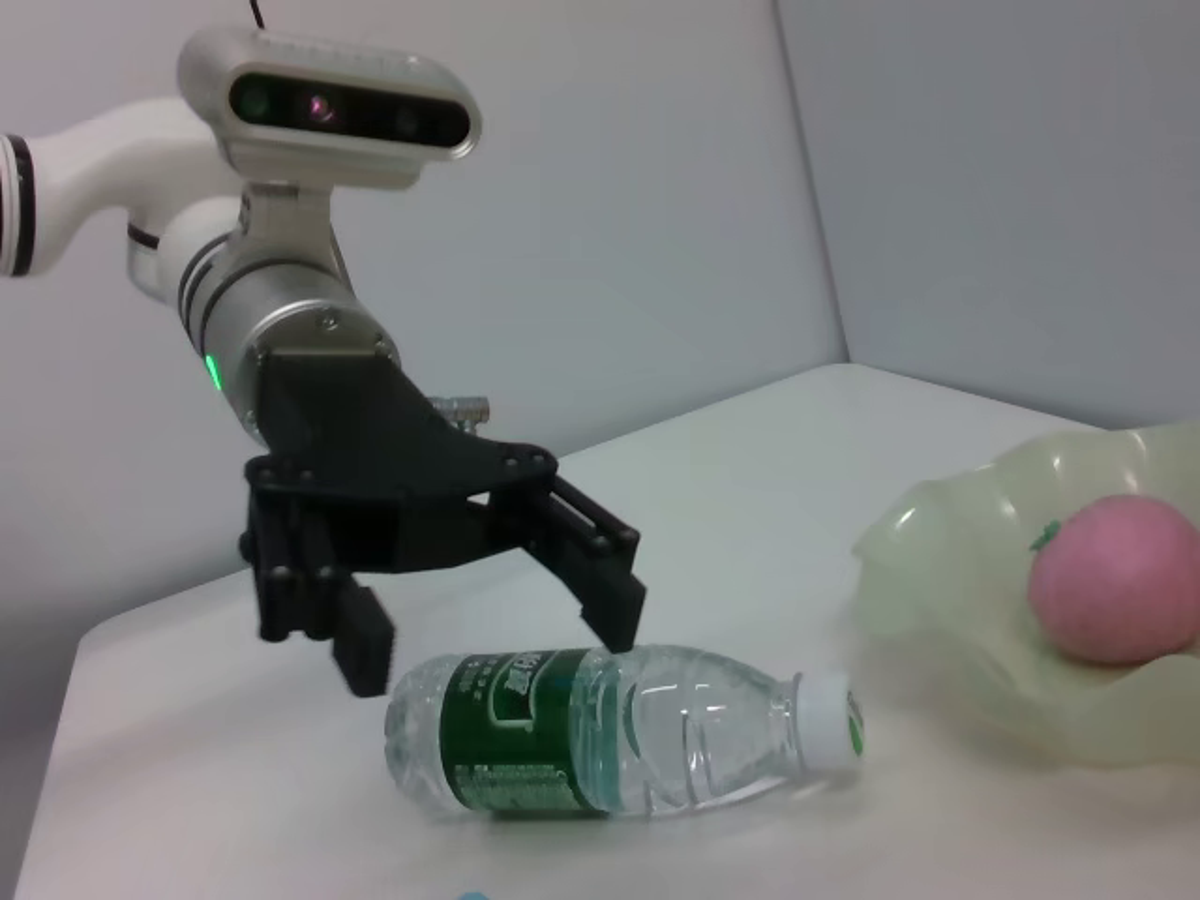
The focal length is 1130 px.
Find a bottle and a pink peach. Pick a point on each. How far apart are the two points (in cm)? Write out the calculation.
Bottle: pixel (619, 732), depth: about 39.7 cm
Pink peach: pixel (1114, 580), depth: about 41.1 cm
Gap across the image: about 18.5 cm
Depth gap = 41.1 - 39.7 = 1.4 cm
Straight-line distance = sqrt(gap across the image^2 + depth gap^2) = sqrt(18.5^2 + 1.4^2) = 18.6 cm
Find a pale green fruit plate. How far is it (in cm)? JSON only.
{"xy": [936, 599], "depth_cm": 47.1}
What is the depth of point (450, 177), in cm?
80.5
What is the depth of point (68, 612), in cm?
79.8
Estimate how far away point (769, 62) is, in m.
0.843
